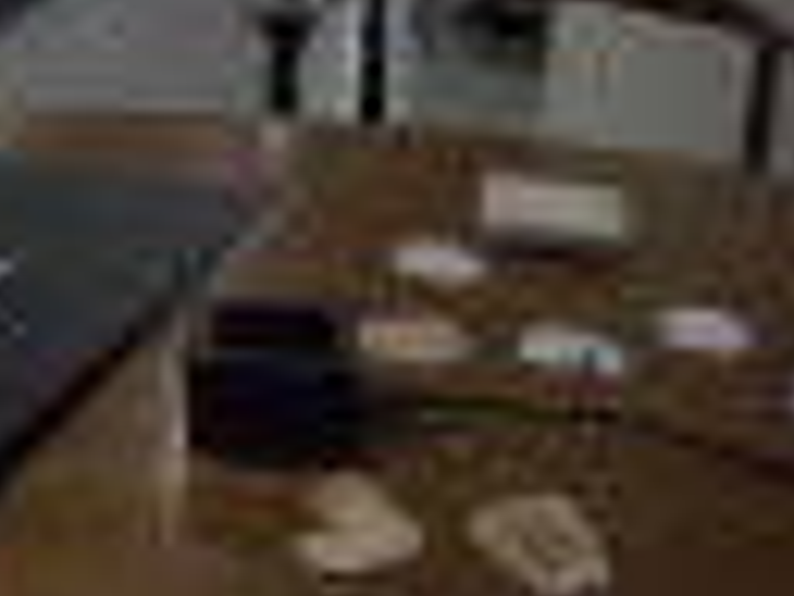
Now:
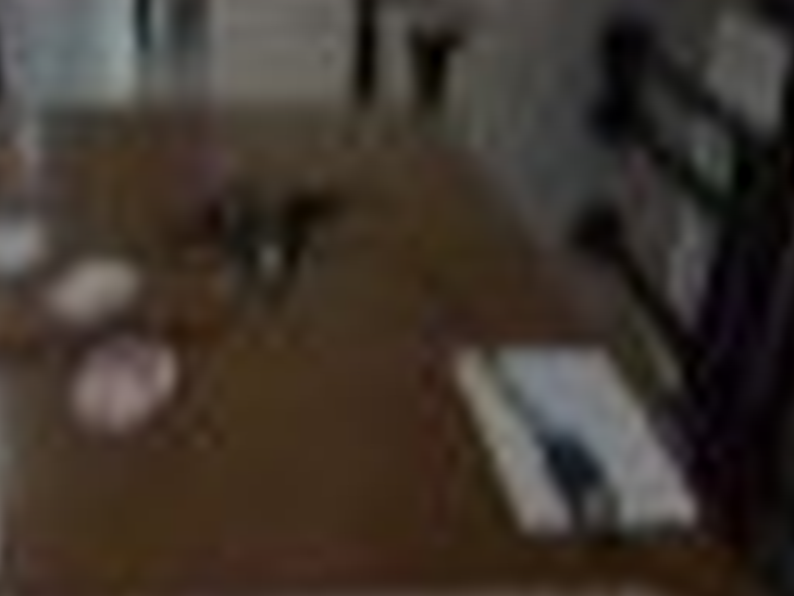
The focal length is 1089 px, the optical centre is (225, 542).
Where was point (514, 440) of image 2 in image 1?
out of view
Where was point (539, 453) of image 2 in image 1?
out of view
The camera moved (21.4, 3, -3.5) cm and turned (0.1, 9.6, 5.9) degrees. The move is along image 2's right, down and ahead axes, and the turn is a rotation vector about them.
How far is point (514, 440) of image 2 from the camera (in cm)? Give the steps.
In image 1: out of view, so can't triangulate
Depth ≈ 35.5 cm
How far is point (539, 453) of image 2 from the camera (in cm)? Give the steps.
In image 1: out of view, so can't triangulate
Depth ≈ 34.9 cm
